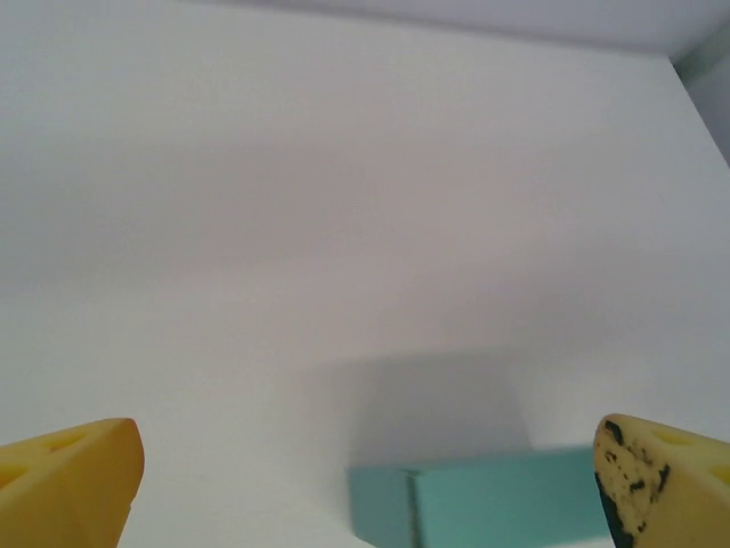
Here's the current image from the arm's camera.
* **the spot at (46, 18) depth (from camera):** 360 millimeters
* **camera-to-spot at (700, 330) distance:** 452 millimeters
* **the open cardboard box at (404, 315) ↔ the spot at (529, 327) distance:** No open cardboard box in this image
